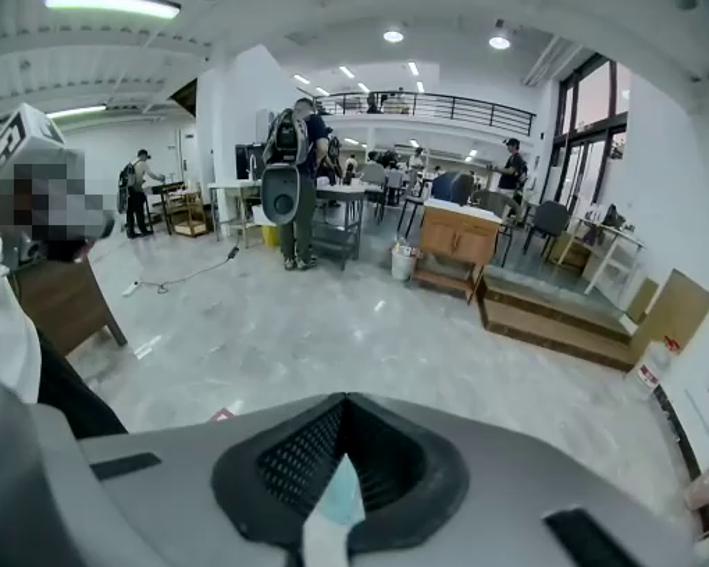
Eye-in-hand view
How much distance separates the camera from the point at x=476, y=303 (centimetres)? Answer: Roughly 175.4 centimetres from the viewpoint.
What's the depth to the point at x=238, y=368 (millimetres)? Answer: I'd say 969 millimetres.
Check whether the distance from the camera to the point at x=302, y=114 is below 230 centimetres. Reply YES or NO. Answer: YES.
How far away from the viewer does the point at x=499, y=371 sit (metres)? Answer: The depth is 1.085 metres.
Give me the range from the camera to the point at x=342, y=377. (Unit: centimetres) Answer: It's roughly 101.4 centimetres from the lens.
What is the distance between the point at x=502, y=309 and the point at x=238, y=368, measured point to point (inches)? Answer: Roughly 75.6 inches.
